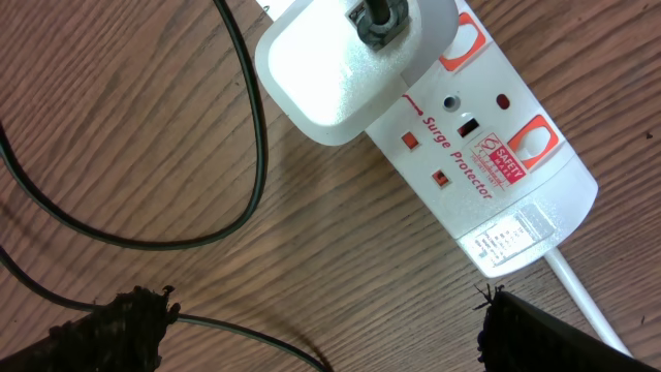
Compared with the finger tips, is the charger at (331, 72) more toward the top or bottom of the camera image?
The charger at (331, 72) is nearer the top of the camera image than the finger tips.

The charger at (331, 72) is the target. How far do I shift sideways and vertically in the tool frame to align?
It's 0.1 centimeters right and 5.9 centimeters up.

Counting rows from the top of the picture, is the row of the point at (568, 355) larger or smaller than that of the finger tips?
The row number is larger for the point at (568, 355).

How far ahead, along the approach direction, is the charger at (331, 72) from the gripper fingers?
Close to 4.6 centimeters.

